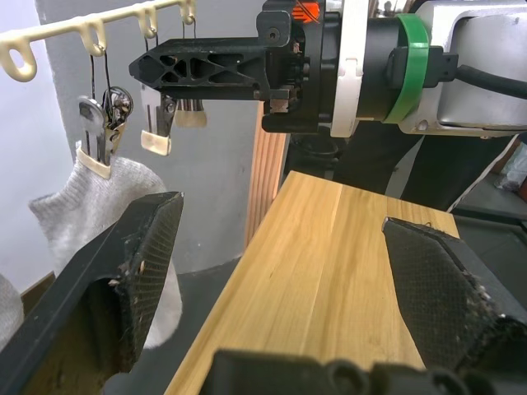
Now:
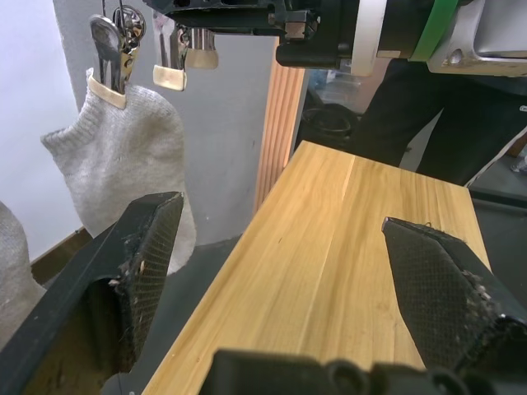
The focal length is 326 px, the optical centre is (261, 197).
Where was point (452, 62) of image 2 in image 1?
[420, 129]
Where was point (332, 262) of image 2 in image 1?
[323, 296]
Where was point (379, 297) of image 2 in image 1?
[370, 331]
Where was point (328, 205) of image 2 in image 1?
[318, 237]
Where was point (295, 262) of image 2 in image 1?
[286, 298]
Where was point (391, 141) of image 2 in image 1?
[377, 166]
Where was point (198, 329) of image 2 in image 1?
[191, 372]
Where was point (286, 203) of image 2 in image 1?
[277, 236]
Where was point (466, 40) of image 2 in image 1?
[430, 113]
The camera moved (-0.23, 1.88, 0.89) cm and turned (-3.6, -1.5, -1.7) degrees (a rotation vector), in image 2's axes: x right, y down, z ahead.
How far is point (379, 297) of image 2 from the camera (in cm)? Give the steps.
Same point in image 1: (370, 331)
Lens distortion: small
Without the rotation = (370, 331) rotated by (3.6, 1.5, 1.7) degrees = (373, 312)
Shift in y = 312 - 297 = 15 px
Pixels from centre = 312 - 197 = 115 px
Depth = (focal length * move down - pixels from centre * move ahead) / shift = (326 * 1.88 - 115 * 0.89) / 15 = (612.88 - 102.35) / 15 = 510.53 / 15 = 34.0 cm
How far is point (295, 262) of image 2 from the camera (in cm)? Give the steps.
Same point in image 1: (286, 298)
Lens distortion: small
Without the rotation = (286, 298) rotated by (3.6, 1.5, 1.7) degrees = (291, 277)
Shift in y = 277 - 262 = 15 px
Pixels from centre = 277 - 197 = 80 px
Depth = (focal length * move down - pixels from centre * move ahead) / shift = (326 * 1.88 - 80 * 0.89) / 15 = (612.88 - 71.2) / 15 = 541.68 / 15 = 36.1 cm
